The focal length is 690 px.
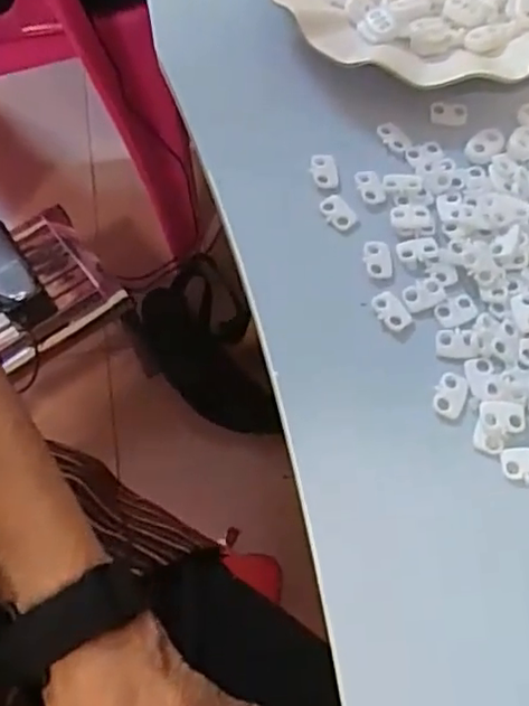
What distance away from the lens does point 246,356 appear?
1065 mm

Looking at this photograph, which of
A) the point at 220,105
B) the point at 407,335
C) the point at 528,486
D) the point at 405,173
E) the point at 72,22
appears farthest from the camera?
the point at 72,22

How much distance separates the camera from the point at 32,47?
0.815 m

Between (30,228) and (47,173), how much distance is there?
401 mm

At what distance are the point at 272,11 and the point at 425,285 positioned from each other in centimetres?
19.4

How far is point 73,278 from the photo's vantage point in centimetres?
93.2

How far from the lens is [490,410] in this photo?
0.265 metres

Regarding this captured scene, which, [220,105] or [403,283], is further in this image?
[220,105]

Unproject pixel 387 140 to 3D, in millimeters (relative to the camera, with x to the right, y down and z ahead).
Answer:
(60, -103, 321)

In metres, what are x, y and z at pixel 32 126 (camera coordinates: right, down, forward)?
(-0.464, -0.459, 1.402)

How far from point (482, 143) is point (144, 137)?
746 millimetres

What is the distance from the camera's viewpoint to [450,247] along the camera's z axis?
295mm

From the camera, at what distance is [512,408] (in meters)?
0.264

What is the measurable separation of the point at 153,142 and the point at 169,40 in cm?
56.8

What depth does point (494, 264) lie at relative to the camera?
0.945 ft

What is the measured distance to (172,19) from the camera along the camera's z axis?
1.376 feet

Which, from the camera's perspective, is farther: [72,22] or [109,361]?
[109,361]

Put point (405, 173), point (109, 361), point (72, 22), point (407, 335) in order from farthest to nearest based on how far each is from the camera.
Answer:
point (109, 361) > point (72, 22) > point (405, 173) > point (407, 335)

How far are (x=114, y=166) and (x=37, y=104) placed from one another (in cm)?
22.8

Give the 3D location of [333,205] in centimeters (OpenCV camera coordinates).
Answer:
(3.2, -6.8, 31.0)

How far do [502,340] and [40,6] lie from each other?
0.696 meters

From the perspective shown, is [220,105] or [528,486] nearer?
[528,486]

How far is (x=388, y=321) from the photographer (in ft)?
0.935
